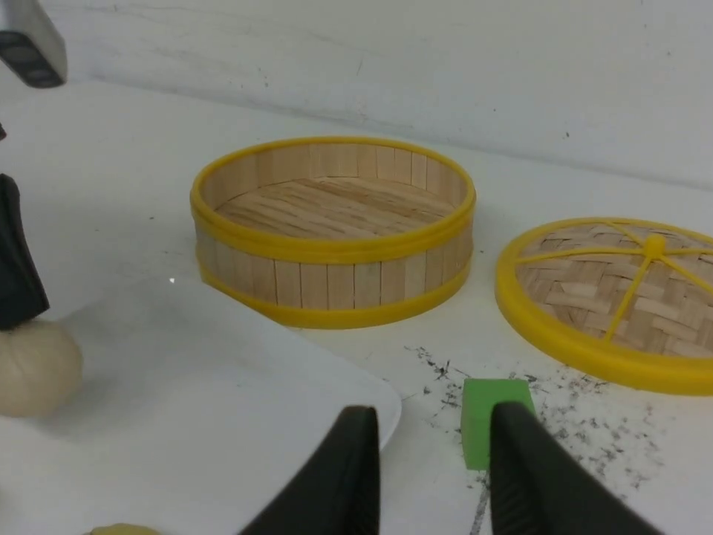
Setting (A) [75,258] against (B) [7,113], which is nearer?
(A) [75,258]

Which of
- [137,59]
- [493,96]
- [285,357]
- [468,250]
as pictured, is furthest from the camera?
[137,59]

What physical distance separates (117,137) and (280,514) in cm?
80.5

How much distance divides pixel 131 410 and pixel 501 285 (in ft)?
0.853

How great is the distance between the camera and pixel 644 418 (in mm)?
382

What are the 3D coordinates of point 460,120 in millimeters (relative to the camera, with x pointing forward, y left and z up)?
(787, -122, 172)

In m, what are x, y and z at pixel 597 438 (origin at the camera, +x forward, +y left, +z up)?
(0.369, -0.135, -0.096)

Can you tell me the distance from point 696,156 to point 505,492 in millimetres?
674

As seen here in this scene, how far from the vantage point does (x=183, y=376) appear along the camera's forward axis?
423mm

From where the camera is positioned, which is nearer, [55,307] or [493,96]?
[55,307]

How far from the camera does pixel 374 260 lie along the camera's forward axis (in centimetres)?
44.7

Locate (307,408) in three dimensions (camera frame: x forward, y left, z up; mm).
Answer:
(393, 28, -82)

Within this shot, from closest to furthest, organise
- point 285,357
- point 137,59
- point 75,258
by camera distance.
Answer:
point 285,357
point 75,258
point 137,59

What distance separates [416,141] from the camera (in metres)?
0.818

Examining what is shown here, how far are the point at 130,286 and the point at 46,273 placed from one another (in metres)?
0.096

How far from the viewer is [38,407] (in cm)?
36.3

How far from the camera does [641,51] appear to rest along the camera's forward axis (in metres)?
0.654

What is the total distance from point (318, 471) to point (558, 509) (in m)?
0.032

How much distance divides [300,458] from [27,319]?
15.3cm

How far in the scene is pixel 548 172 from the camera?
726mm

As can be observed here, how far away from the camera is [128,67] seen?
3.343 feet

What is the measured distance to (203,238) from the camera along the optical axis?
49.4 centimetres

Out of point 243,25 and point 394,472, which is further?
point 243,25
